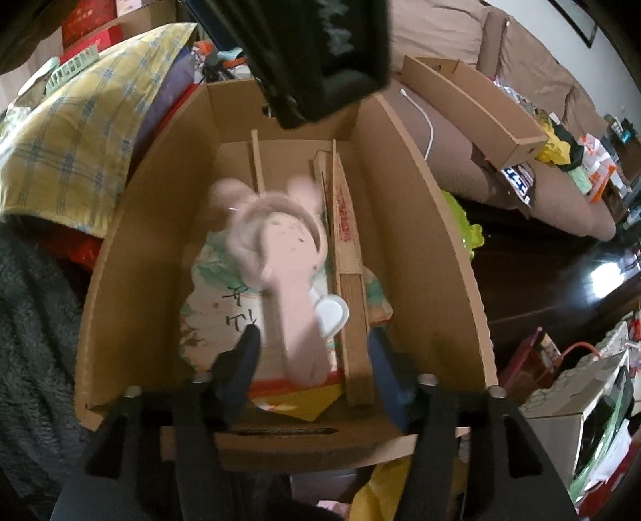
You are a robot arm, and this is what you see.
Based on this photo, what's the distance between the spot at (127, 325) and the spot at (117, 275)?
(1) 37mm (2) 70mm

1

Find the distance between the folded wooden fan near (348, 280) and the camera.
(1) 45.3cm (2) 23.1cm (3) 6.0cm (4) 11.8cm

2

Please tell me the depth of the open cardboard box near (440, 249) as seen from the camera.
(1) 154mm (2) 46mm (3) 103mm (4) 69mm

1

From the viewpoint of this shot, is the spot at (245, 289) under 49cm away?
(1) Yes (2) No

1

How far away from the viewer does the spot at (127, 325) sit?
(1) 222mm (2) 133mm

2

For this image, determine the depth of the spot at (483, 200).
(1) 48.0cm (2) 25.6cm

1

